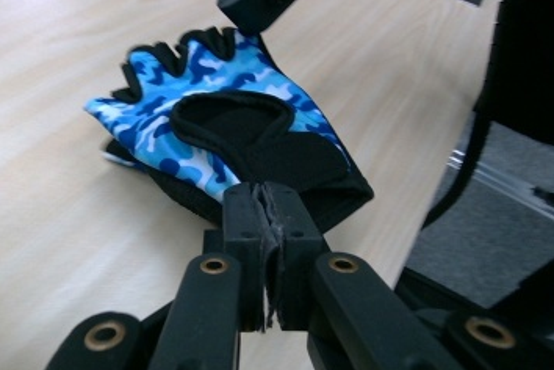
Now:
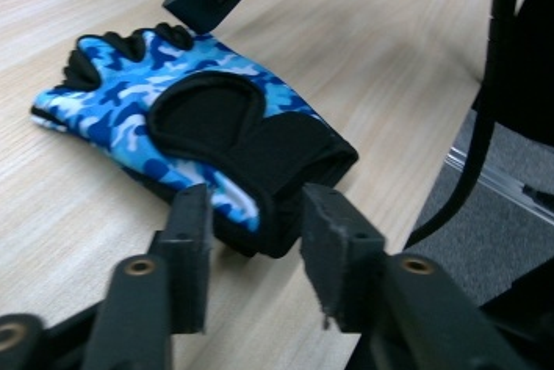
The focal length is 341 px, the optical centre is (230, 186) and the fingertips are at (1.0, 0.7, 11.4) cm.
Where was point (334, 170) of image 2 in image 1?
[345, 204]
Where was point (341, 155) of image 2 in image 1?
[354, 192]
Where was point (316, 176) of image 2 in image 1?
[325, 207]
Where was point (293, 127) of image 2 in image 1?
[313, 148]
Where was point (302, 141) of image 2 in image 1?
[318, 164]
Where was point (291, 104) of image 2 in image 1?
[318, 128]
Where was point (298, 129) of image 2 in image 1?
[317, 151]
